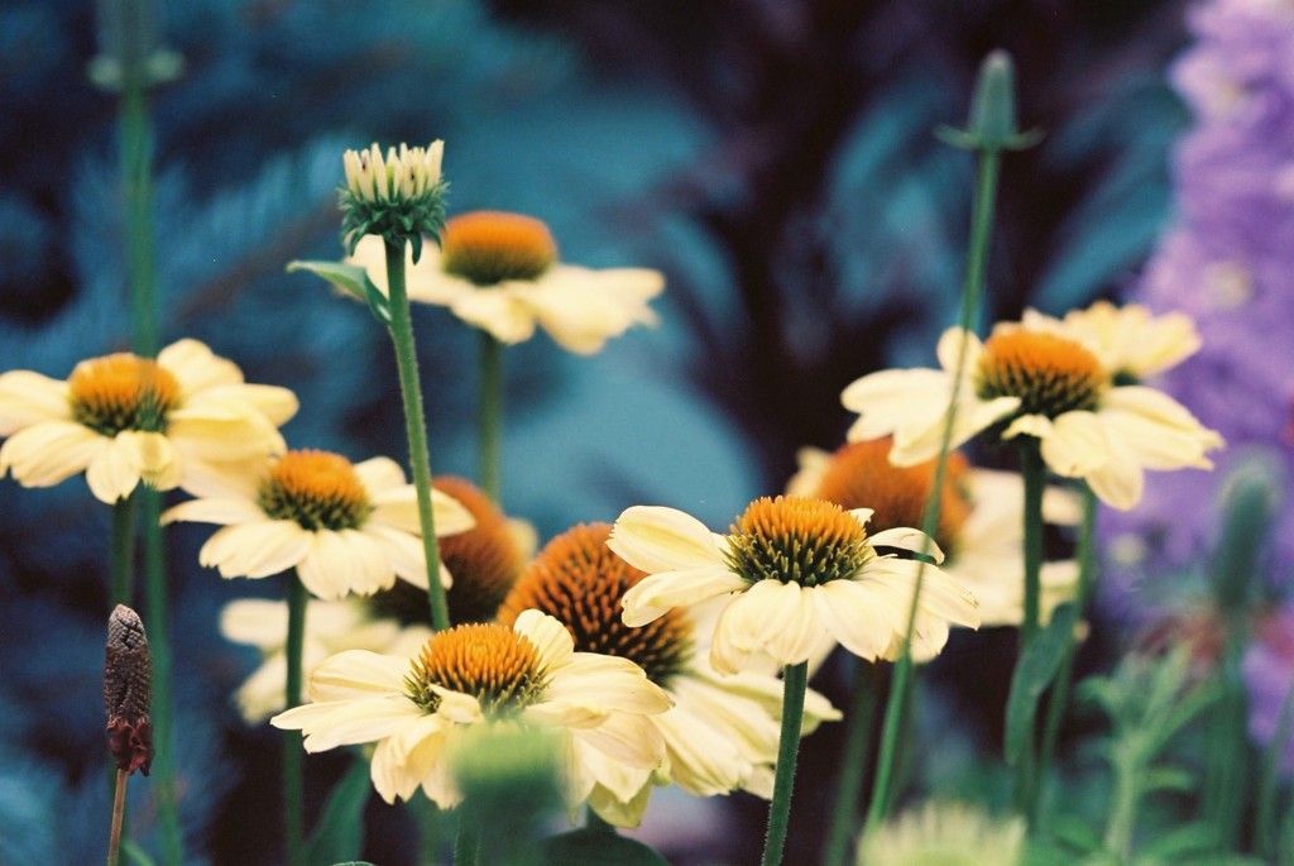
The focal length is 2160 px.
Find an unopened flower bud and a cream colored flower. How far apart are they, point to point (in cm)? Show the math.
Unopened flower bud: pixel (128, 692), depth ≈ 46.1 cm
Cream colored flower: pixel (477, 697), depth ≈ 46.9 cm
Difference across the image ≈ 7.4 cm
Depth difference = 46.9 − 46.1 = 0.8 cm
Total distance = √(difference across the image² + depth difference²) = √(7.4² + 0.8²) = 7.4 cm
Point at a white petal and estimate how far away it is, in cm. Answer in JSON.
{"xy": [676, 592], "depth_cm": 48.1}
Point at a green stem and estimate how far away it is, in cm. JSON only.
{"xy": [933, 507], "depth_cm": 50.3}
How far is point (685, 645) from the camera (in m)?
0.583
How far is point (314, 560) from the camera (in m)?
0.571
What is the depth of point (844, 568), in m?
0.511
